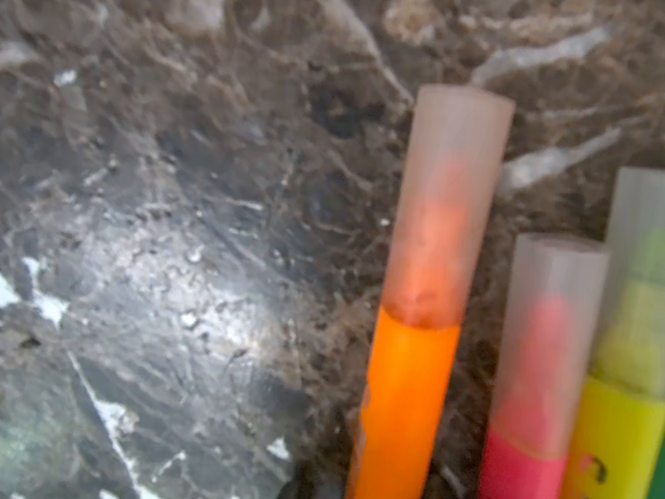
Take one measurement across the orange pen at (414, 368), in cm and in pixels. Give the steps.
Real span ~ 1.5 cm
Opposite edges: (370, 358), (448, 377)
Span in the image = sqrt((448 - 370)**2 + (377 - 358)**2) = 80 px
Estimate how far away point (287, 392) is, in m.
0.091
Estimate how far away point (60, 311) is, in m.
0.089
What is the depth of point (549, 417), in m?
0.075
